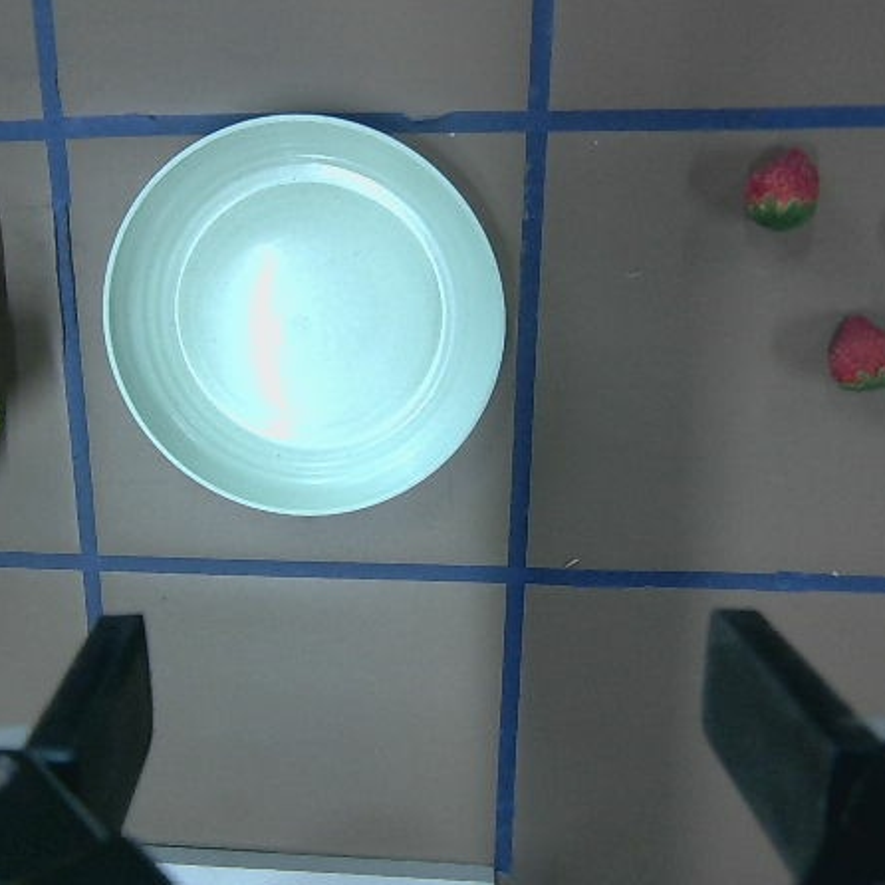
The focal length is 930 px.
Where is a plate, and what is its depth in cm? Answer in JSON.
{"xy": [306, 312], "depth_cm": 47.2}
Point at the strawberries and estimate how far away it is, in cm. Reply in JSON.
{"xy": [864, 350], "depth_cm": 43.7}
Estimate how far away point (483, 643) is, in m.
0.519
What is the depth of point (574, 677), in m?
0.519
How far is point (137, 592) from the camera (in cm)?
52.9
